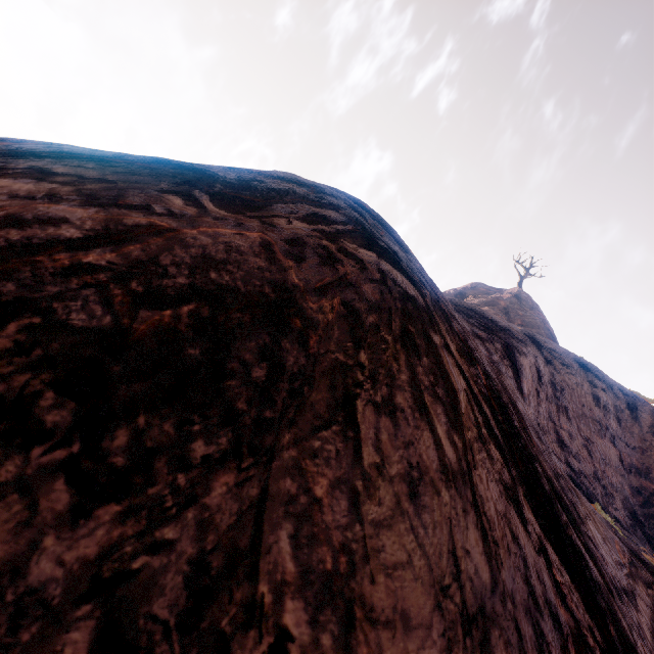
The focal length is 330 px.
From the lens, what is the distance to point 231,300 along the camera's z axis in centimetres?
69

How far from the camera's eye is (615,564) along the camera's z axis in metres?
4.17

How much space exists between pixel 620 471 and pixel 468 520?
1561cm

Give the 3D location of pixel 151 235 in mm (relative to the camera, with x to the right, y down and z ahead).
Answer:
(-390, -203, 728)

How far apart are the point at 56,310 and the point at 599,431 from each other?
1580cm

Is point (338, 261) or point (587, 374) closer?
point (338, 261)

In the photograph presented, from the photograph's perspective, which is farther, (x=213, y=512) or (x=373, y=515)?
(x=373, y=515)

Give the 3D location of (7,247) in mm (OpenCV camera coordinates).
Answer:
(-571, -142, 585)

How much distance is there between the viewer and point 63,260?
1.99 feet

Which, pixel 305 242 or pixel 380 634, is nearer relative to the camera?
pixel 380 634

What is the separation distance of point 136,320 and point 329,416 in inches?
15.7

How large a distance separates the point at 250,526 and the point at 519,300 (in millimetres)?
26732

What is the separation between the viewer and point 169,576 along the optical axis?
1.34 feet

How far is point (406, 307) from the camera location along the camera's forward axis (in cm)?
104

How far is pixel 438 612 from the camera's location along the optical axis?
1.90 ft

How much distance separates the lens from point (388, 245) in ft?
4.58

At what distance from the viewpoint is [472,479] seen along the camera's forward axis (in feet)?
2.70

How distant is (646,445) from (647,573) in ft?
39.3

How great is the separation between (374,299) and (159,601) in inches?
30.1

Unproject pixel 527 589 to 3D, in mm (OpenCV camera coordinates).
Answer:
(486, 634, 792)

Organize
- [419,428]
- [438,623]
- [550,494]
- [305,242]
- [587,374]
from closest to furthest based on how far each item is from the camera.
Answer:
[438,623]
[419,428]
[305,242]
[550,494]
[587,374]

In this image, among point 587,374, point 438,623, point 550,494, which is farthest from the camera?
point 587,374

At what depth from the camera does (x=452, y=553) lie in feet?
2.16
